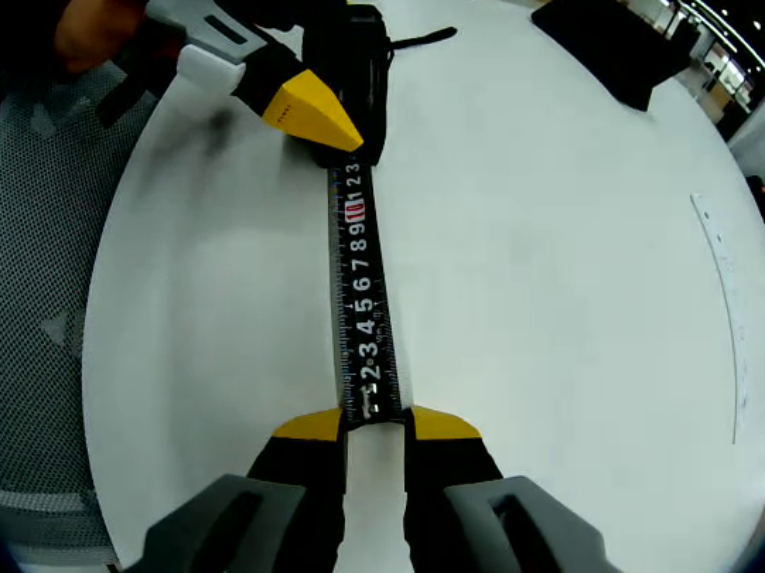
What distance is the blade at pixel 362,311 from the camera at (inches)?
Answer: Approximately 4.9 inches
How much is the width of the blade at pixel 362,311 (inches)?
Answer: Approximately 0.9 inches
